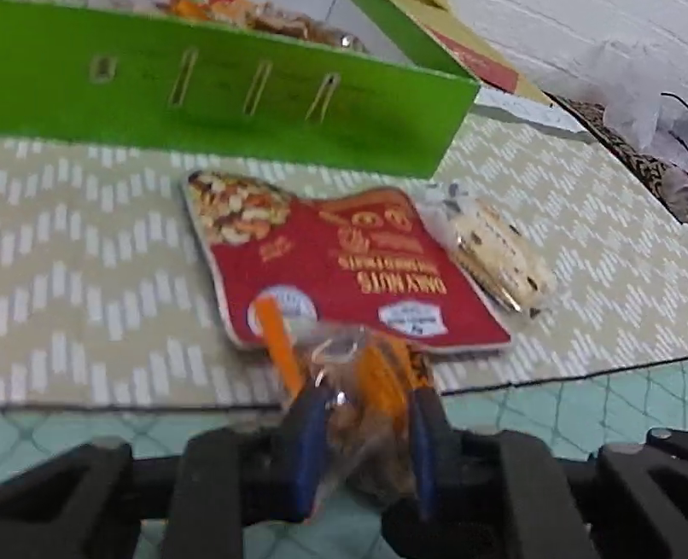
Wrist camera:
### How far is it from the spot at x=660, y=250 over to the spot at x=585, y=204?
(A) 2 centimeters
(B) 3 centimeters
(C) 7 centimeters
(C)

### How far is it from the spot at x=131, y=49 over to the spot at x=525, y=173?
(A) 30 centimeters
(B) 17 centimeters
(A)

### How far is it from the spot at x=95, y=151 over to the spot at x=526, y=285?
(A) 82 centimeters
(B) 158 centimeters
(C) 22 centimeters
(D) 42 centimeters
(C)

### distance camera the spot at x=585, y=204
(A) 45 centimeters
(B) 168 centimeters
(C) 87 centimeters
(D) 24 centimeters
(A)

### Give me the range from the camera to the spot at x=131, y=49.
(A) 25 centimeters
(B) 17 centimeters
(A)

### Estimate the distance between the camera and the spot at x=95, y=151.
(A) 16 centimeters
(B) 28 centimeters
(B)

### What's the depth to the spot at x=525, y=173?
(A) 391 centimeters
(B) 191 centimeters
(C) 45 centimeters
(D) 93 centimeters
(C)

